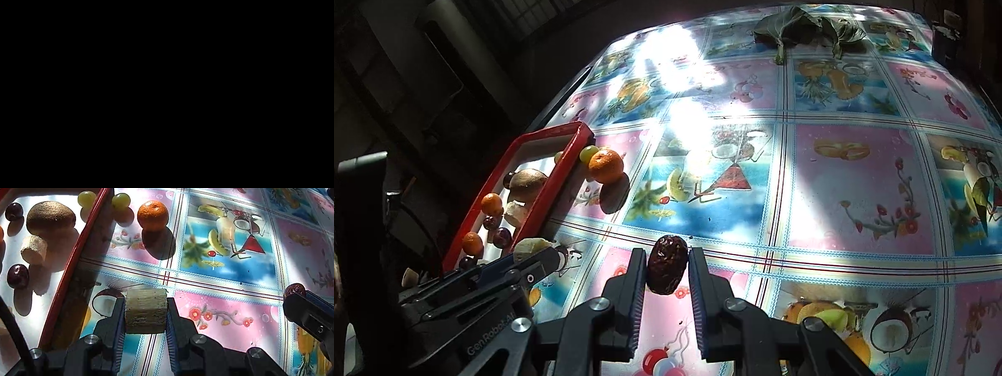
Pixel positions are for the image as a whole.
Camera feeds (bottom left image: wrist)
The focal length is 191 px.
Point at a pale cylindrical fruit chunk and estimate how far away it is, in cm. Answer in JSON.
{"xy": [146, 310], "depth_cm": 10.5}
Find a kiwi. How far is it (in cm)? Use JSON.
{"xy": [51, 221], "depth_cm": 19.2}
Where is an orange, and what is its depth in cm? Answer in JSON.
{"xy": [153, 215], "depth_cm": 20.5}
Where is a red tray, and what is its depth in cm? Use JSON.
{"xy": [85, 233], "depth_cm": 19.6}
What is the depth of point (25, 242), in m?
0.181
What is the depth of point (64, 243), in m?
0.215
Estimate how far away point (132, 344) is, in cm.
15.5
